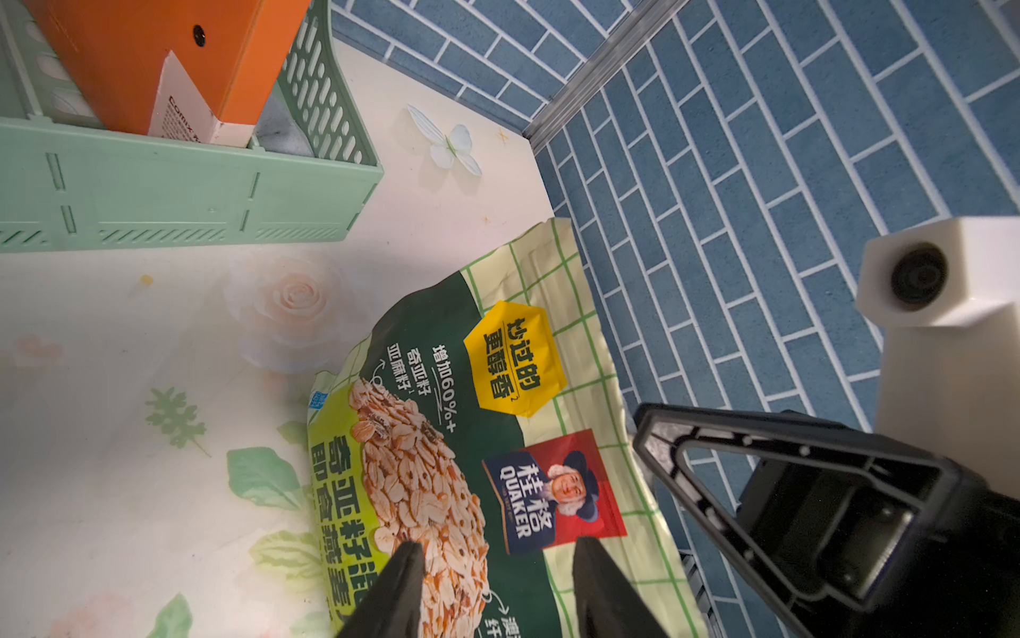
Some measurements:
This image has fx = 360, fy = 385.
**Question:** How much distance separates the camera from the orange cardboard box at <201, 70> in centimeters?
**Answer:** 17.7

